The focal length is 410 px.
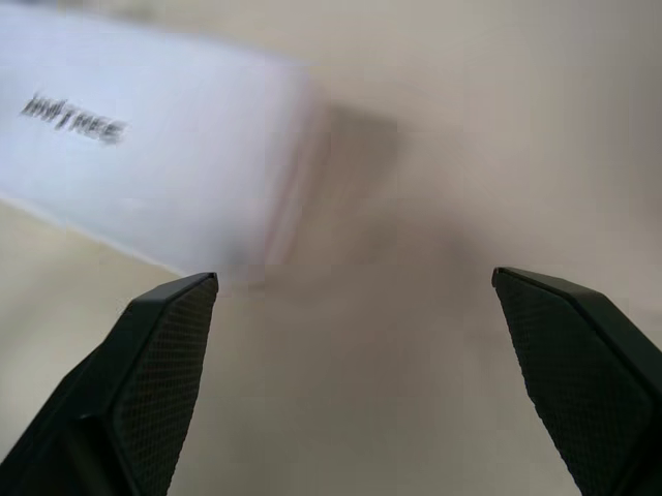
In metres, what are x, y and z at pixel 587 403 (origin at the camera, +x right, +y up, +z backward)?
(0.043, -0.026, -0.067)

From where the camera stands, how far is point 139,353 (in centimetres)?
6.2

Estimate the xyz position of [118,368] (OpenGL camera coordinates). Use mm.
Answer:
(-31, -18, -60)

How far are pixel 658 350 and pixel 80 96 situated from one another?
168 mm

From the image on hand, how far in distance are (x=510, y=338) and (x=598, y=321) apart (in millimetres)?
27

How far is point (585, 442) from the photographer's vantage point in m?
0.067

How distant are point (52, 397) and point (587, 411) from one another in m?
0.083

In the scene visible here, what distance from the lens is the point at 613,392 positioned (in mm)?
61

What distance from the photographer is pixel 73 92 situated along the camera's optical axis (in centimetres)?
13.8

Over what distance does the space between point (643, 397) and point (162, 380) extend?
0.073 m

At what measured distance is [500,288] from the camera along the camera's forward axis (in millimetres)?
101

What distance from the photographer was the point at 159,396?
6.7 centimetres

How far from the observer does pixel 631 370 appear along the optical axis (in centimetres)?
5.9

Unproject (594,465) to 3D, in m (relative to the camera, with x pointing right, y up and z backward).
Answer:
(0.043, -0.035, -0.065)

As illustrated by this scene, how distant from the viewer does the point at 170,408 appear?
7.1cm

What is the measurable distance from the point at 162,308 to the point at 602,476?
0.077m

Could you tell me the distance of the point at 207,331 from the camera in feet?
0.314
